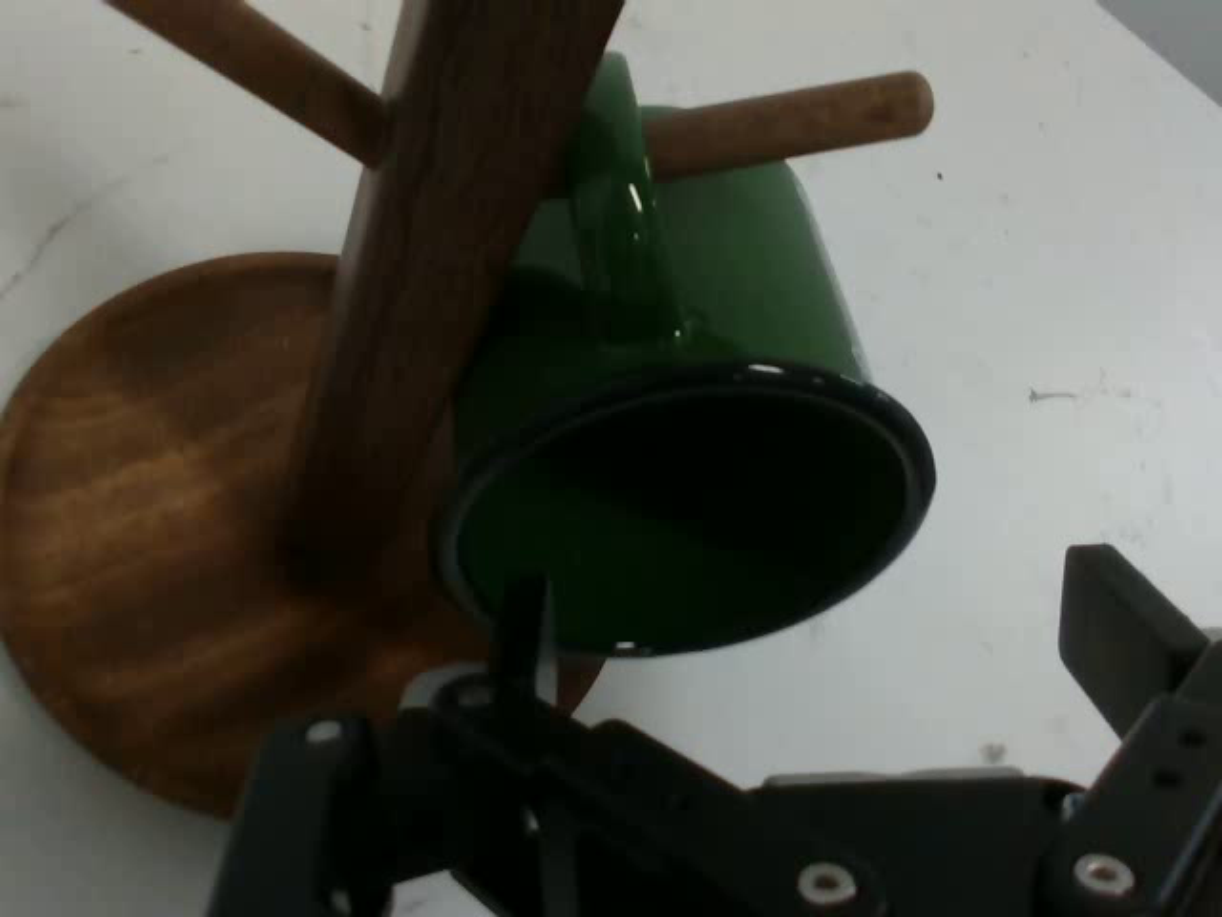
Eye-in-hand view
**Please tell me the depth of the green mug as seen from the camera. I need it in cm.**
Somewhere near 26.5 cm.

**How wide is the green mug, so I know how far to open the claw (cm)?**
I'd put it at 8.6 cm.

